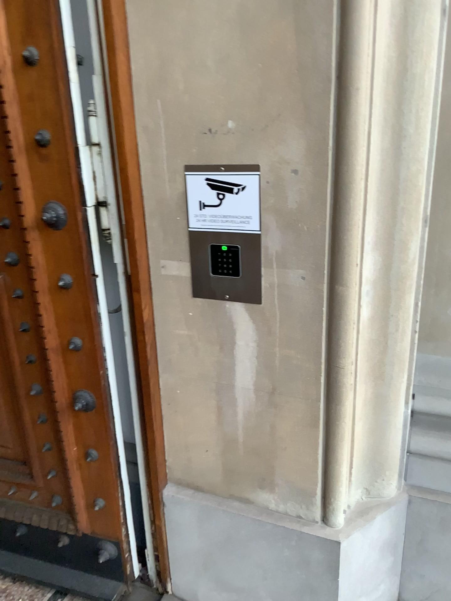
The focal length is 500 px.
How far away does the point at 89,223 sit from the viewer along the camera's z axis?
1.35 metres

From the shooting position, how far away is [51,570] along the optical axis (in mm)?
1798

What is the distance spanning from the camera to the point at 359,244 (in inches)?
47.1

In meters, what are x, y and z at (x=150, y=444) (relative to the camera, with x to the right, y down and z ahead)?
(-0.24, 0.48, 1.59)

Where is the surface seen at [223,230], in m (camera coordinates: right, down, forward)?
(0.00, -0.16, 1.26)

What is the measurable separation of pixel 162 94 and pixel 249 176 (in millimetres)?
296

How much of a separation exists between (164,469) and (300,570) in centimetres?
51

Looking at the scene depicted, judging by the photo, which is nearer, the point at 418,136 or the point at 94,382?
the point at 418,136

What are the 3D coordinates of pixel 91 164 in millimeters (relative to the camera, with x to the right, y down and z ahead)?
(-365, -356, 1374)

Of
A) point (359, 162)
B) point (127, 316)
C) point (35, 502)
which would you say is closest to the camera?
point (359, 162)

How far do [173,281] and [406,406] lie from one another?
2.63 feet

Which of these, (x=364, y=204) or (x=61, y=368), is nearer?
(x=364, y=204)

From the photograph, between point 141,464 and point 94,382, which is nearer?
point 94,382

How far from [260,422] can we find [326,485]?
254 millimetres

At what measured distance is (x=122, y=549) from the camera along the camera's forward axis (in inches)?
66.9

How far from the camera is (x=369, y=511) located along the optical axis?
148 cm

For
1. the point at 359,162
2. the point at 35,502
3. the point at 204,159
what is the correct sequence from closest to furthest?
1. the point at 359,162
2. the point at 204,159
3. the point at 35,502

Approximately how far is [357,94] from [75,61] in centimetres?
85

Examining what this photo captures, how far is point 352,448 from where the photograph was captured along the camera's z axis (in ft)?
4.56

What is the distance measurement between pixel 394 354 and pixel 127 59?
1.04 metres

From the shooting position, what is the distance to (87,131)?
4.73 feet

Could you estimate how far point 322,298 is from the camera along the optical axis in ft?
3.99

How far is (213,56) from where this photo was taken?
1.14 m
